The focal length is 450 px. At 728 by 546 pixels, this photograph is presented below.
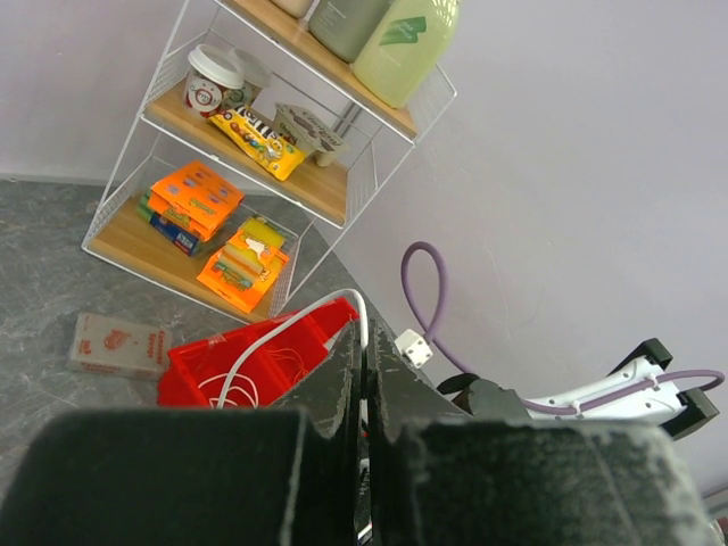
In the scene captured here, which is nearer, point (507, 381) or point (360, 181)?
point (360, 181)

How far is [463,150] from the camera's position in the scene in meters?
0.91

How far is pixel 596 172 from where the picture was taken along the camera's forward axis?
772 mm

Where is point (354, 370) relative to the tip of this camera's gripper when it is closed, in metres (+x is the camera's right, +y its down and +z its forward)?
(-0.001, 0.002, -0.048)

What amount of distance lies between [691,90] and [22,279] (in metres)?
0.99

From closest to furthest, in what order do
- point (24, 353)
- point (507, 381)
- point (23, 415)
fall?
point (23, 415)
point (24, 353)
point (507, 381)

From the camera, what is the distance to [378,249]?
1046 mm

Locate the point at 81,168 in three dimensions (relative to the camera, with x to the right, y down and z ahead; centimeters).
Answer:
(-48.3, -17.5, 73.5)

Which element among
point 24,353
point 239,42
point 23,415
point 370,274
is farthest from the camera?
point 370,274

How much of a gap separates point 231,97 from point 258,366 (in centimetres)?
36.6

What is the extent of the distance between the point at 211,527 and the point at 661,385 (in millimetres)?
527

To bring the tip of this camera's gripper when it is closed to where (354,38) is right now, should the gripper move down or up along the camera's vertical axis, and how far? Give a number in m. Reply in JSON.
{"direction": "up", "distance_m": 0.324}

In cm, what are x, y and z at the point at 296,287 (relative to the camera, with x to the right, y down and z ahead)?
(-14.9, 2.6, 88.9)

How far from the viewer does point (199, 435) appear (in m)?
0.03

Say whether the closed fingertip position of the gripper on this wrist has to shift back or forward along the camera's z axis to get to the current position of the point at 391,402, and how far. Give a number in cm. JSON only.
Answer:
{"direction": "back", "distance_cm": 6.8}

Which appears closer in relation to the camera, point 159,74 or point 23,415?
point 23,415

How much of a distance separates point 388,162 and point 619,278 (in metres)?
0.53

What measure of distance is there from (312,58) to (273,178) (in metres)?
0.17

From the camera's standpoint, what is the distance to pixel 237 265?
71.9 centimetres

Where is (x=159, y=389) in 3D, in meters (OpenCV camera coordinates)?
(-0.266, 0.146, 0.559)

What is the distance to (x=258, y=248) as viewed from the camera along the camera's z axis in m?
0.72

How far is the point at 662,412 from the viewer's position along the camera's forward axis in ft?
1.45

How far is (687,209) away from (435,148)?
47.1 cm

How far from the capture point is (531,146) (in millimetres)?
831

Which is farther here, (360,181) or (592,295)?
(592,295)

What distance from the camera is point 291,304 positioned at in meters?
0.85

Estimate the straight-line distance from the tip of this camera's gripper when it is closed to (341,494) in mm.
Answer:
92
